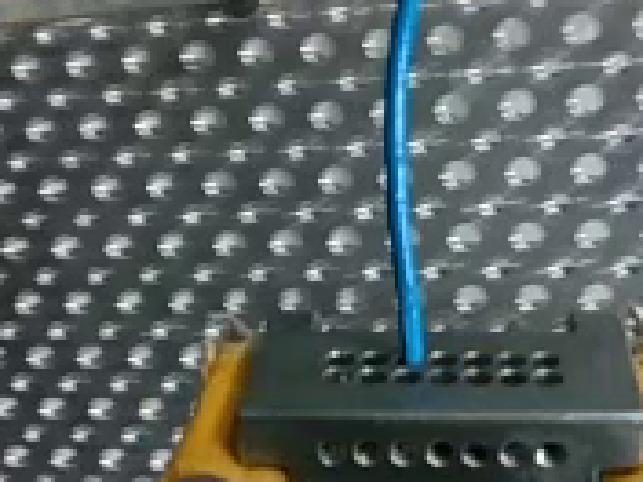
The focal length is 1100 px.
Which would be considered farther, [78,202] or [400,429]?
[78,202]

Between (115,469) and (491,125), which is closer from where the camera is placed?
(491,125)

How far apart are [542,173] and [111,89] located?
142mm

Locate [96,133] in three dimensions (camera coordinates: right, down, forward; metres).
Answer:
(-0.073, -0.035, 0.376)

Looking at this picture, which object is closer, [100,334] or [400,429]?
[400,429]

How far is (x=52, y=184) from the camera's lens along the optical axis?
15.20 inches

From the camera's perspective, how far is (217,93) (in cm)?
35.6

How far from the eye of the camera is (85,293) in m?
0.39

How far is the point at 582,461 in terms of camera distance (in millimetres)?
111

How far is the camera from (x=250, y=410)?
0.378 feet

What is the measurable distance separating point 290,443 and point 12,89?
293 mm

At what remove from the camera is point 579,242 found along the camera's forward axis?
0.33 meters

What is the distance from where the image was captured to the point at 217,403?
12.4cm

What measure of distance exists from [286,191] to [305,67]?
40mm

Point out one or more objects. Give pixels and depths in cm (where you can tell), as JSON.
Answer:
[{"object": "post", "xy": [85, 1], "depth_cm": 36.8}, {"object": "blue cable", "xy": [400, 173]}, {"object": "dark connector", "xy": [436, 388], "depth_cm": 11.6}]

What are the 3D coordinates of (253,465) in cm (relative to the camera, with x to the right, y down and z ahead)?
(-0.7, 2.4, 11.6)

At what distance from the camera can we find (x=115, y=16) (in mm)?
365

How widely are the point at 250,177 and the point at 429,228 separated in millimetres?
60
